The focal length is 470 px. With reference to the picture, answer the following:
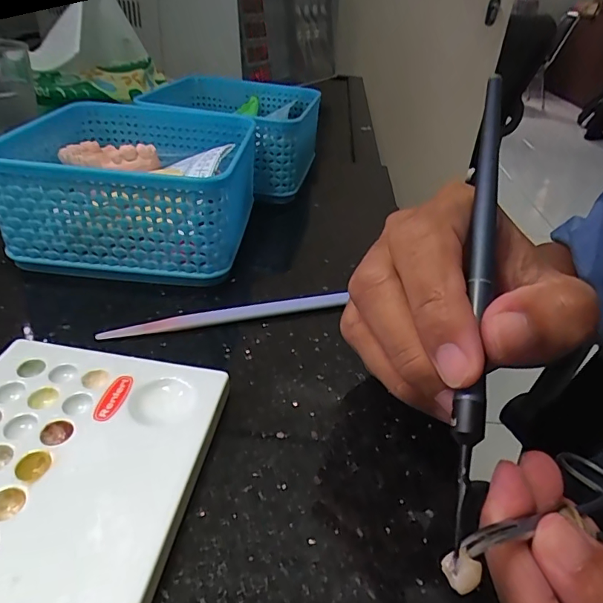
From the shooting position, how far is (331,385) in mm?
210

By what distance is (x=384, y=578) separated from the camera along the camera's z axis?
0.143 metres

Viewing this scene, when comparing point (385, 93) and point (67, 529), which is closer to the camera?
point (67, 529)

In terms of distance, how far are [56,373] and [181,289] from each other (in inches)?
3.51

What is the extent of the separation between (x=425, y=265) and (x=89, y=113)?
299 millimetres

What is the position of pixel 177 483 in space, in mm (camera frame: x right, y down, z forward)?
(-40, 59, 152)

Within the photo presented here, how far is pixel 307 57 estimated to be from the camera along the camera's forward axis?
719 mm

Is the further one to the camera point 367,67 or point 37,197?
point 367,67

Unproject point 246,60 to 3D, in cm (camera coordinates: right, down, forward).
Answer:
(-6.9, -30.5, 58.9)

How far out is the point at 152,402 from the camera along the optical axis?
0.180 metres

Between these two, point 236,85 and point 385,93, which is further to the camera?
point 385,93

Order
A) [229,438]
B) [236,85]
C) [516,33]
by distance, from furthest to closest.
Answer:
1. [516,33]
2. [236,85]
3. [229,438]

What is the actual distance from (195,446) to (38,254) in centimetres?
16.2

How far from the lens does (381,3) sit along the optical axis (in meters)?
0.925

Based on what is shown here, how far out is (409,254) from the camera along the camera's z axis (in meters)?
0.135

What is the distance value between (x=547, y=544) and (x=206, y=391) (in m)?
0.124

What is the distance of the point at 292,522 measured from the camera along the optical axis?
0.510 ft

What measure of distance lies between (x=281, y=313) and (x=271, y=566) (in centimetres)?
12.8

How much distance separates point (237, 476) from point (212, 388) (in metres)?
0.037

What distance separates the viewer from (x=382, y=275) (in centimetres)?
14.5

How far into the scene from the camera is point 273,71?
65.4 cm

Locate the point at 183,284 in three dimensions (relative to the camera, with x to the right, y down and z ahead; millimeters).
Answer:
(-67, -10, 262)

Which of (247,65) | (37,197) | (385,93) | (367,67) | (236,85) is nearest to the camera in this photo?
(37,197)
